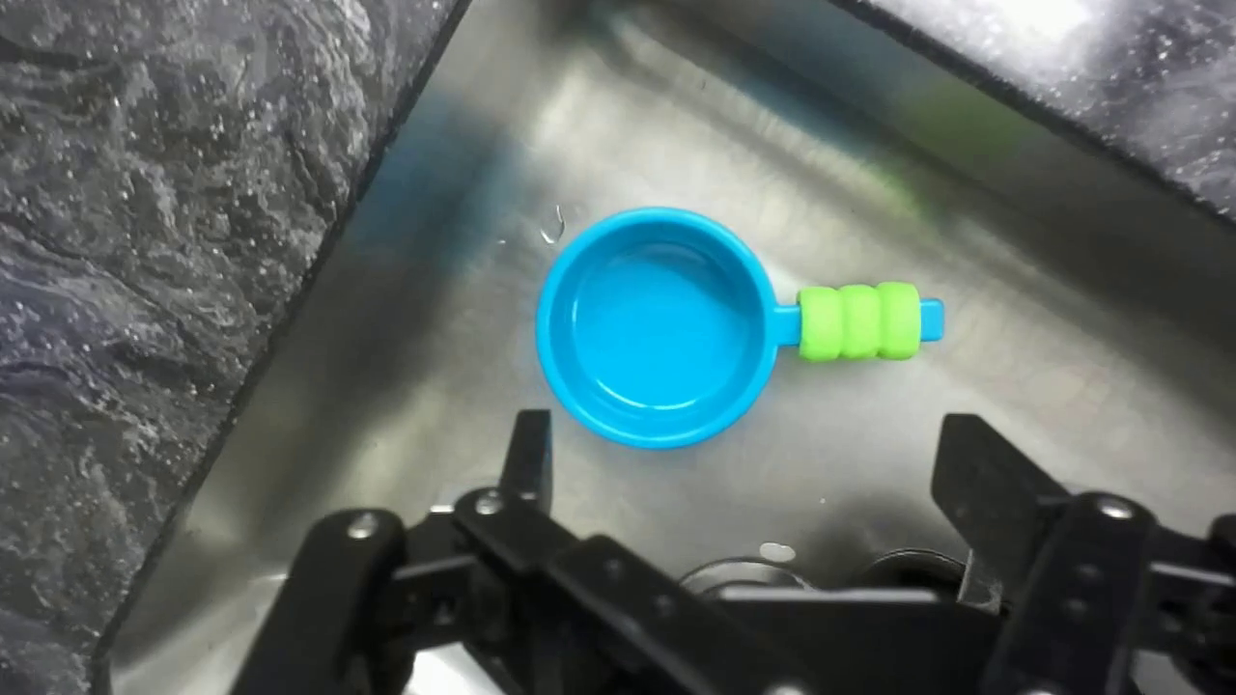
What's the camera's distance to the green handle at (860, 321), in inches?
Roughly 12.6 inches.
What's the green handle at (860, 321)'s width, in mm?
I'd say 34 millimetres.
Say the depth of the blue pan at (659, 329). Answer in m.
The camera is 0.378 metres from the blue pan at (659, 329).
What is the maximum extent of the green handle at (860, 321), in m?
close to 0.052 metres
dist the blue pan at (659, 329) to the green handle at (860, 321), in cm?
That's roughly 10.5 centimetres.
